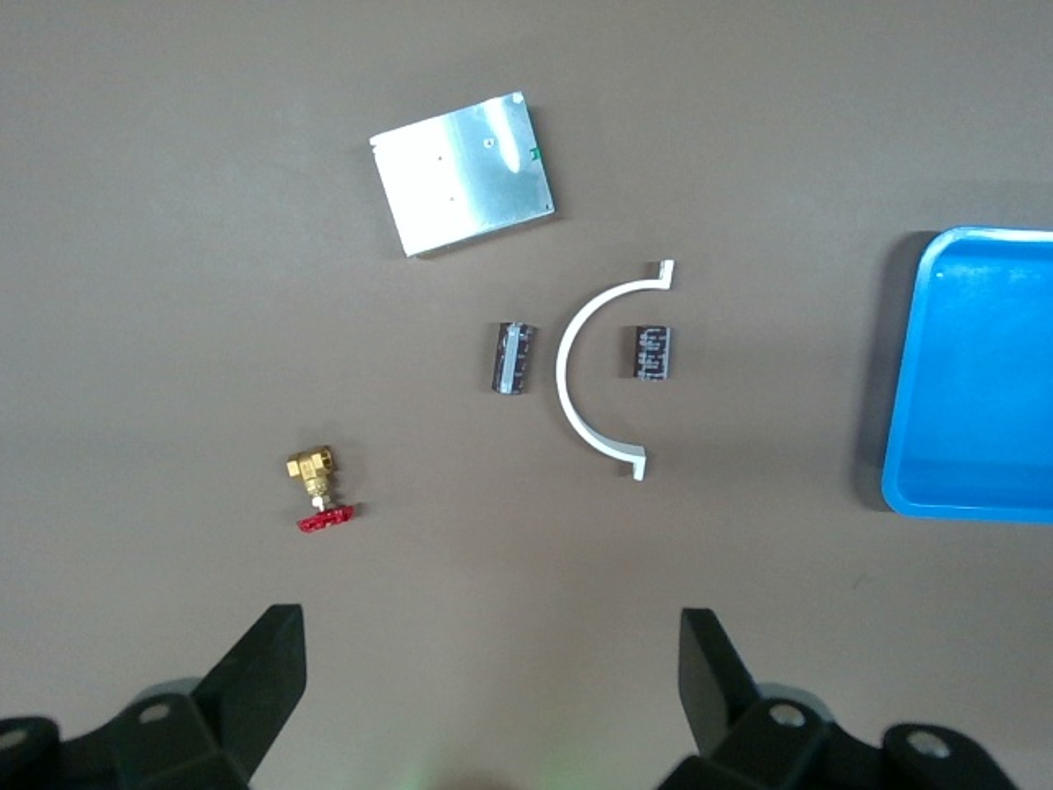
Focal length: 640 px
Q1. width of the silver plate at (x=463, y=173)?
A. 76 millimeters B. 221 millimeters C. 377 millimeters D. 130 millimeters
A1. D

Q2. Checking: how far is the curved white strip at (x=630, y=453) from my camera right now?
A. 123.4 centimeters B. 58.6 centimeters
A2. B

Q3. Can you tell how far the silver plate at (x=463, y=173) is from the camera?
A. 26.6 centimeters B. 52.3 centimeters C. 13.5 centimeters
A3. B

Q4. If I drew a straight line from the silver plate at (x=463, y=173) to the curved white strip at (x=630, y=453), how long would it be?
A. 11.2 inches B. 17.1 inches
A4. A

